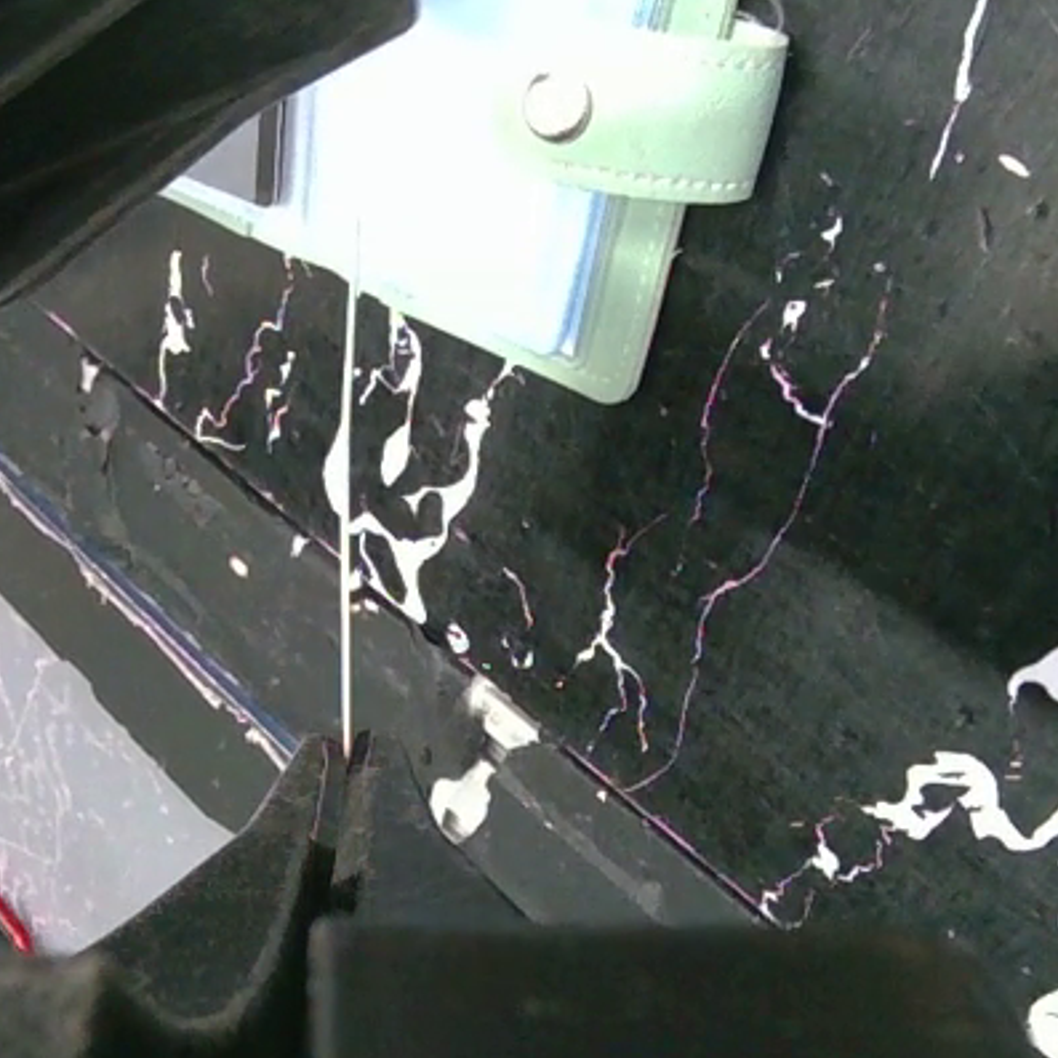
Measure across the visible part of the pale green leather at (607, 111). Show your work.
Real span ~ 3.9 cm
Opposite edges: (494, 111), (774, 111)
Span in the image = 774 - 494 = 280 px
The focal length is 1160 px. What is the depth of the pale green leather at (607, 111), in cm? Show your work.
Depth = focal length * real span / span in the image = 1160 * 3.9 / 280 = 16.2 cm
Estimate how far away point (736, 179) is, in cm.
16.5
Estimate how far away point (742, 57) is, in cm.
15.6
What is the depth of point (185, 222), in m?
0.274
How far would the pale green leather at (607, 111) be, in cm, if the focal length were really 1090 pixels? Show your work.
Depth = focal length * real span / span in the image = 1090 * 3.9 / 280 = 15.2 cm
